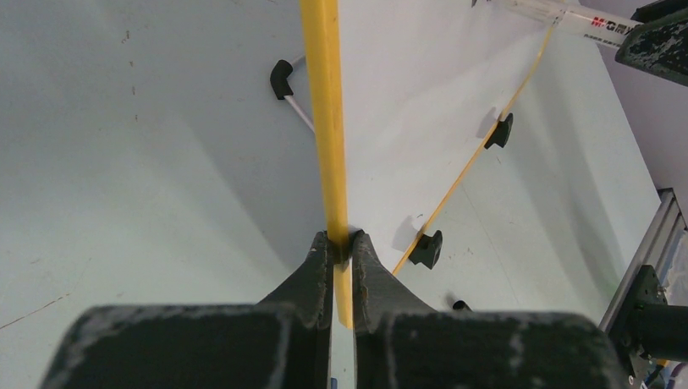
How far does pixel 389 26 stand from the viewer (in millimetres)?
94

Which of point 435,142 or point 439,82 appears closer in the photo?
point 439,82

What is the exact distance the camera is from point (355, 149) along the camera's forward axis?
0.357 ft

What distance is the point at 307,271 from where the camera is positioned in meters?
0.101

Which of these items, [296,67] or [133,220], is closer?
[133,220]

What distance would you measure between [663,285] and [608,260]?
0.161 metres

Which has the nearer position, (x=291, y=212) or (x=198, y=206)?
(x=198, y=206)

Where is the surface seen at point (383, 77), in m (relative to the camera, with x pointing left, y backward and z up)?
(-0.011, -0.104, 0.033)

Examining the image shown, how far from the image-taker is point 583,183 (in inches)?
17.73

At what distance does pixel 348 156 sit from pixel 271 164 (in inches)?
5.13

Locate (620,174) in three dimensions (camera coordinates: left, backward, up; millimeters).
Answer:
(-403, -518, 29)

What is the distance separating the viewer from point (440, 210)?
30.3cm

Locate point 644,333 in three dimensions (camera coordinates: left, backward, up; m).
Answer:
(-0.355, -0.419, -0.165)

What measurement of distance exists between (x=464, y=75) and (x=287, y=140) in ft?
0.382

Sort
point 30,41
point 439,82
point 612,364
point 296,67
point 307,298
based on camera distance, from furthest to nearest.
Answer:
1. point 296,67
2. point 30,41
3. point 439,82
4. point 307,298
5. point 612,364

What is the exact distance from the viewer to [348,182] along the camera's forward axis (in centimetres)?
11.5

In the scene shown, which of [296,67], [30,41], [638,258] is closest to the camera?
[30,41]

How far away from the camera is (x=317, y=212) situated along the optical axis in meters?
0.240

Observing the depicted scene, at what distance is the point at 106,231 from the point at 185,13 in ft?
0.437

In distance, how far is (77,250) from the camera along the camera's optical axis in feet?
0.555

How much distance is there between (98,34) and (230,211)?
11.4cm

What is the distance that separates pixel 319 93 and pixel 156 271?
0.147 metres

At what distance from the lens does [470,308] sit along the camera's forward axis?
301 mm
